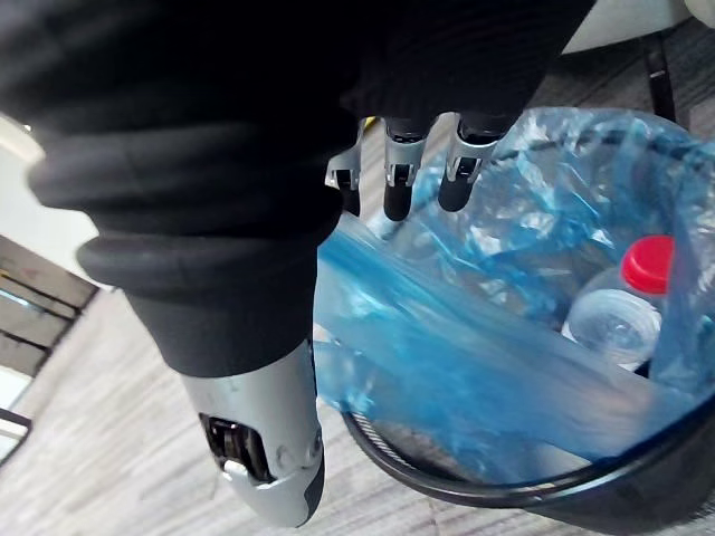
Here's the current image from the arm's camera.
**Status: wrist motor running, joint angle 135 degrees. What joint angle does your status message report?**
135 degrees

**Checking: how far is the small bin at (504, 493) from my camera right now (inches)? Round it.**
6

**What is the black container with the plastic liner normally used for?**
It is normally used for collecting trash.

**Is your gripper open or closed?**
It is open, with the thumb held apart from the other fingers.

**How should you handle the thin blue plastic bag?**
Grip it firmly but pull it gently, so the thin plastic doesn't tear.

